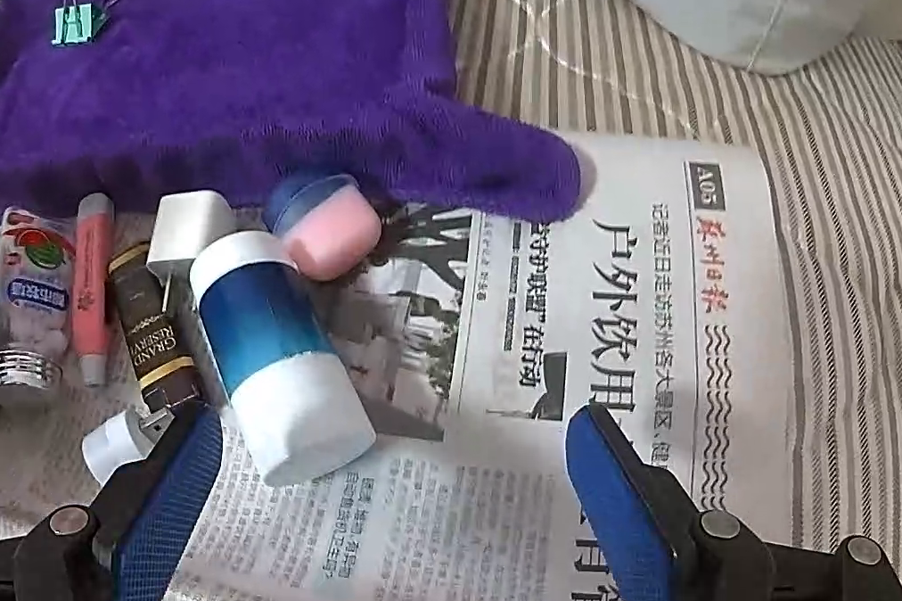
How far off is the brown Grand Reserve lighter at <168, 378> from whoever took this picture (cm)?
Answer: 17.6 cm
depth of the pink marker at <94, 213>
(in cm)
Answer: 21.3 cm
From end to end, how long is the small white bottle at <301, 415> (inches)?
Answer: 3.1 in
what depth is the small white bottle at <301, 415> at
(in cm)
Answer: 14.1 cm
